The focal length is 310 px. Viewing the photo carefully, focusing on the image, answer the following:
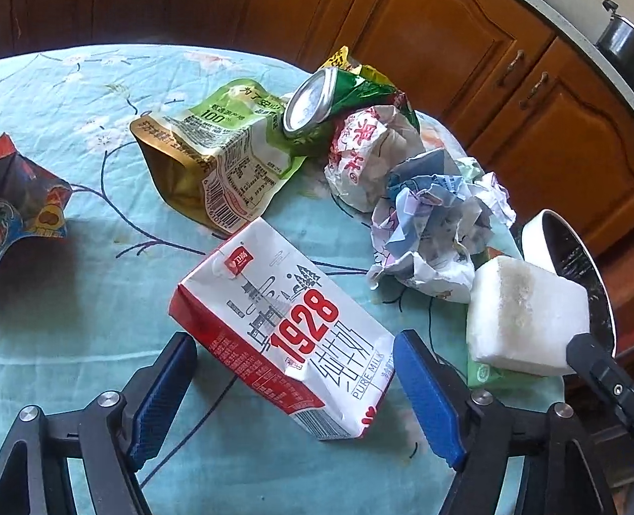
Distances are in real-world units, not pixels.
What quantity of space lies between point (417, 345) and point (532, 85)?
69.0 cm

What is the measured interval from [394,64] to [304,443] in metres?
0.788

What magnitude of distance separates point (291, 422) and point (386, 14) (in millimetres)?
813

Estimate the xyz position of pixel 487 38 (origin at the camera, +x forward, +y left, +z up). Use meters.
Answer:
(0.475, -0.376, 0.461)

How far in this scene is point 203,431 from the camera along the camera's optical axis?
108 millimetres

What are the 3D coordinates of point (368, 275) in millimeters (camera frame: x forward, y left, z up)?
(177, -29, -10)

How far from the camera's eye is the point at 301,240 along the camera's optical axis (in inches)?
6.90

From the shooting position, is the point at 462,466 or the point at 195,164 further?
the point at 195,164

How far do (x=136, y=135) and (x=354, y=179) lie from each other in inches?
4.72

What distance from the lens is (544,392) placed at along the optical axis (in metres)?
0.186

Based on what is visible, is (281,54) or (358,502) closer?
(358,502)

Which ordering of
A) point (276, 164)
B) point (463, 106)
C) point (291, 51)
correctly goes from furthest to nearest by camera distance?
point (291, 51), point (463, 106), point (276, 164)

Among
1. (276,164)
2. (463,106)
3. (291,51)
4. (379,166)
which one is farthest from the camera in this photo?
(291,51)

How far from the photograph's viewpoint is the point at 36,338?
0.310 feet

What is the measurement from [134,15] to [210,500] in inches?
60.34

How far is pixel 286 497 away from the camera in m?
0.104

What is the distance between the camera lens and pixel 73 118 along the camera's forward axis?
15.8 centimetres

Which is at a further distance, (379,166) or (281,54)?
(281,54)

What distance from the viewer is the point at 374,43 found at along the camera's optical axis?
64.2cm

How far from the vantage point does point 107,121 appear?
0.553 feet

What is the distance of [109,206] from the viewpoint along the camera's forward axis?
0.465ft

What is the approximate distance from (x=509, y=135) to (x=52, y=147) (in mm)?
779

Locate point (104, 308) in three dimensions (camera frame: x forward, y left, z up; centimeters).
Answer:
(11.7, 9.5, -2.4)
